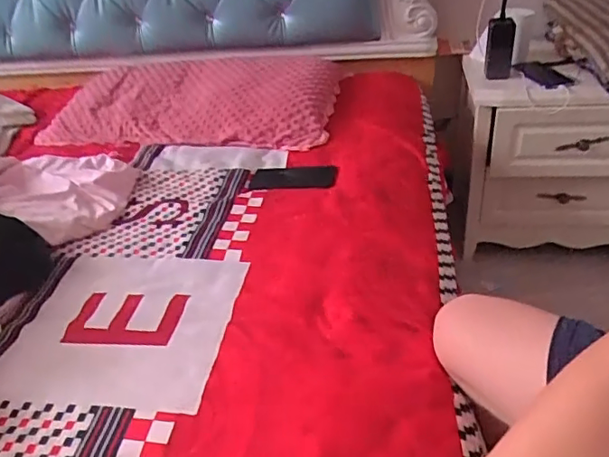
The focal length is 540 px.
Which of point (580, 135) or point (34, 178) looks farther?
point (580, 135)

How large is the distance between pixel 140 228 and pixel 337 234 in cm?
36.3

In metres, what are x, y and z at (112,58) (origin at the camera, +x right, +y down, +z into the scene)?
(-0.545, -0.484, 1.528)

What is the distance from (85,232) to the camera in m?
0.966

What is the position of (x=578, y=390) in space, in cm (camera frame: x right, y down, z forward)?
(17.2, 10.2, 33.8)

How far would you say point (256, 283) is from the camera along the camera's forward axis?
796 millimetres

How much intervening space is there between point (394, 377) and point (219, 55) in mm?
1006

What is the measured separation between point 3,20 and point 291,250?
1265 mm

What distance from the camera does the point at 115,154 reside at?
4.018 feet

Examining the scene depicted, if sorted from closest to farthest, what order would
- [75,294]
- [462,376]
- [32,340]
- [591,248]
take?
[462,376] → [32,340] → [75,294] → [591,248]

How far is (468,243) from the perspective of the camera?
1.463 m

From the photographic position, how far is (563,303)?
1.384m

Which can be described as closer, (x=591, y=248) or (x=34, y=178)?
(x=34, y=178)

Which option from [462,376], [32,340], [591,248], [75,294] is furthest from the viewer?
[591,248]

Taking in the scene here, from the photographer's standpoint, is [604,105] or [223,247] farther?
[604,105]

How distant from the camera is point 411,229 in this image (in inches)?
35.48

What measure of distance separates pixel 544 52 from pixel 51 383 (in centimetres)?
127.8

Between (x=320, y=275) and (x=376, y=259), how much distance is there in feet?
0.315

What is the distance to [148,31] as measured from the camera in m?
1.485

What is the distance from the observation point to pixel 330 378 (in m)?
0.639

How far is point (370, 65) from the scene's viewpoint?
4.548 ft

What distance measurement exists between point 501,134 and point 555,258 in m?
0.399

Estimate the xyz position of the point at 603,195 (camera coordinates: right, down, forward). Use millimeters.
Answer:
(735, -81, 1324)
